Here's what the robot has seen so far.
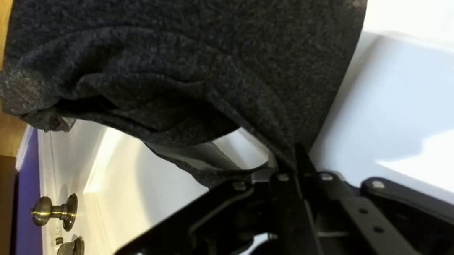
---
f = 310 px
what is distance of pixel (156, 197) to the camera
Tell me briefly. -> The range from the camera to pixel (156, 197) is 0.397 metres.
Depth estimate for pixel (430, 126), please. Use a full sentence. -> In this image, the depth of pixel (430, 126) is roughly 0.171 metres.
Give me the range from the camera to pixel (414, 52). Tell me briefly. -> Pixel (414, 52) is at a depth of 0.186 metres.
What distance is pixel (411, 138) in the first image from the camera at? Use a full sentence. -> The distance between the lens and pixel (411, 138) in the first image is 0.177 metres.
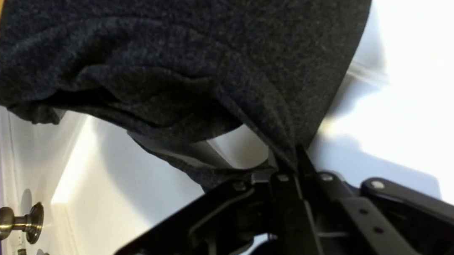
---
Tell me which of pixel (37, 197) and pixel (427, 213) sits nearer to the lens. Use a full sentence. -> Looking at pixel (37, 197) and pixel (427, 213), the camera sits closer to pixel (427, 213).
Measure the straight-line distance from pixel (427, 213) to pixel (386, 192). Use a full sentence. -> In the real scene, pixel (427, 213) and pixel (386, 192) are separated by 0.015 metres, point to point.
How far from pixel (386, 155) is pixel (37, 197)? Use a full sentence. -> The vector from pixel (37, 197) to pixel (386, 155) has a length of 0.608 metres.
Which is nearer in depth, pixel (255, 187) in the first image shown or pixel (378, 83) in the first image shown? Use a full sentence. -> Of the two, pixel (255, 187) in the first image shown and pixel (378, 83) in the first image shown, the one nearest the camera is pixel (255, 187) in the first image shown.
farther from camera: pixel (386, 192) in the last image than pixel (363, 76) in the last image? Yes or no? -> No.
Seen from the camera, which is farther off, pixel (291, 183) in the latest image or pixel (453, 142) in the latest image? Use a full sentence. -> Comparing pixel (291, 183) in the latest image with pixel (453, 142) in the latest image, the object at greater depth is pixel (453, 142) in the latest image.
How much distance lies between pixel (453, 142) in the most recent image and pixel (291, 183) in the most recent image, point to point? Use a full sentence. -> The estimated distance from pixel (291, 183) in the most recent image to pixel (453, 142) in the most recent image is 0.111 metres.
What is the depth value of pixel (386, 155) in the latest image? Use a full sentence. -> Seen from the camera, pixel (386, 155) in the latest image lies at a depth of 0.192 metres.
